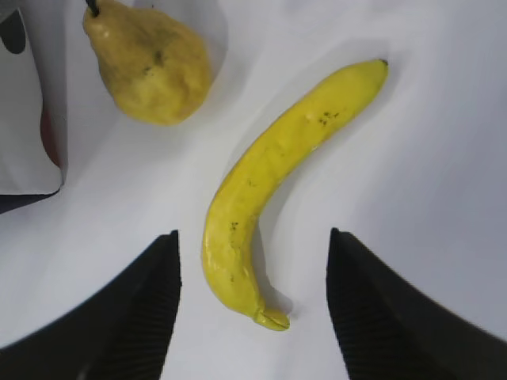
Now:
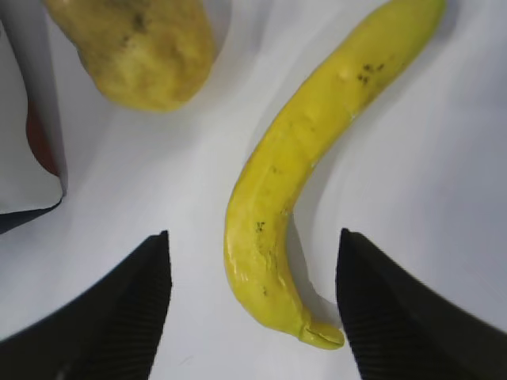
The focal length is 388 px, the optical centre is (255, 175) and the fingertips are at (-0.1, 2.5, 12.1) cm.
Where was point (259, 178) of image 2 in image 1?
[237, 188]
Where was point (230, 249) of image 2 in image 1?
[208, 242]
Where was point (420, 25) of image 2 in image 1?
[366, 89]
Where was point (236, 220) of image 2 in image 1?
[215, 219]
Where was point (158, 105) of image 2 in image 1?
[162, 121]
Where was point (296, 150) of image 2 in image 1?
[268, 169]
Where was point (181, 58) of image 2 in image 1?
[187, 88]
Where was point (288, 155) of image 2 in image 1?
[261, 172]
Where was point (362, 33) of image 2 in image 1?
[325, 88]
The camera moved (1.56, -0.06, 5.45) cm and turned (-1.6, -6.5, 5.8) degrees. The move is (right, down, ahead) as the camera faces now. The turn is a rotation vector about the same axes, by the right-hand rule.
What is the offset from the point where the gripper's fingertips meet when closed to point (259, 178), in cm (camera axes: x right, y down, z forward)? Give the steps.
Match in image 1: (237, 188)
Lens distortion: small
With the camera's turn undone = (237, 188) rotated by (1.6, 6.5, -5.8) degrees = (282, 177)
Shift in x = 282 - 259 = 23 px
Pixels from centre = 282 - 255 = 27 px
Depth = (focal length × move right - pixels from centre × move ahead) / shift = (388 × 1.56 - 27 × 5.45) / 23 = (605.28 - 147.15) / 23 = 458.13 / 23 = 19.9 cm
Right of the camera = (x - centre x) × depth / focal length = (259 - 255) × 19.9 / 388 = 0.2 cm
Down from the camera = (y - centre y) × depth / focal length = (178 - 175) × 19.9 / 388 = 0.2 cm
From the fingertips = (right, down, depth) - fingertips = (0.2, 0.2, 19.9) - (-0.1, 2.5, 12.1) = (0.3, -2.3, 7.8) cm
Is that point where the fingertips would close? no
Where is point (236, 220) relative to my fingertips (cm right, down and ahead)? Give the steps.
Match in image 1: (215, 219)
Lens distortion: small
With the camera's turn undone = (215, 219) rotated by (1.6, 6.5, -5.8) degrees = (263, 209)
Shift in x = 263 - 236 = 27 px
Pixels from centre = 263 - 255 = 8 px
Depth = (focal length × move right - pixels from centre × move ahead) / shift = (388 × 1.56 - 8 × 5.45) / 27 = (605.28 - 43.6) / 27 = 561.68 / 27 = 20.8 cm
Right of the camera = (x - centre x) × depth / focal length = (236 - 255) × 20.8 / 388 = -1.0 cm
Down from the camera = (y - centre y) × depth / focal length = (220 - 175) × 20.8 / 388 = 2.4 cm
From the fingertips = (right, down, depth) - fingertips = (-1.0, 2.4, 20.8) - (-0.1, 2.5, 12.1) = (-0.9, -0.1, 8.7) cm
Is that point where the fingertips would close? no
